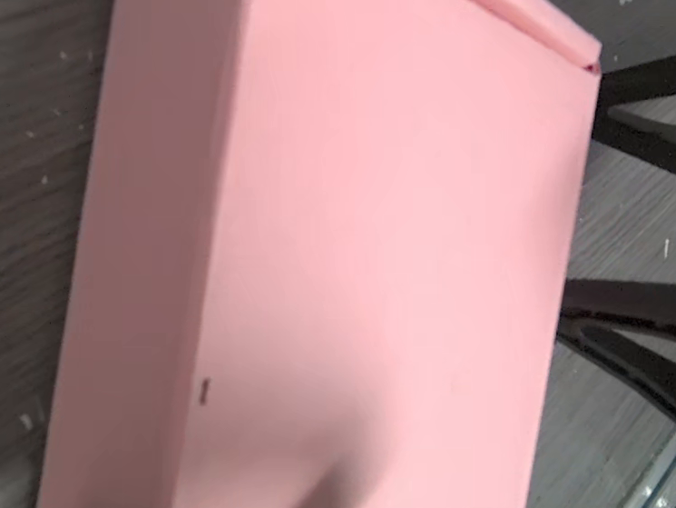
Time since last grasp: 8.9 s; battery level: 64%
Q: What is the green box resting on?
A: The box is pink, not green; it's on a dark grey wood-grain surface.
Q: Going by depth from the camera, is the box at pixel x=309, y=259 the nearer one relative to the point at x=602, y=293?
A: yes
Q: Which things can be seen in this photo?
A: A pink box, black pronged parts, a dark grey wood-grain surface
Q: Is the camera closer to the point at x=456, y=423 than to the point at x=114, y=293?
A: no
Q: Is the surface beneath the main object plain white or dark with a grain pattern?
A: It is dark grey with a grain pattern.
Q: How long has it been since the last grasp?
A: 8.9 s
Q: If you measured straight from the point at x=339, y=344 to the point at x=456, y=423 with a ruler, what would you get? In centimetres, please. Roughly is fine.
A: About 4 centimeters apart.
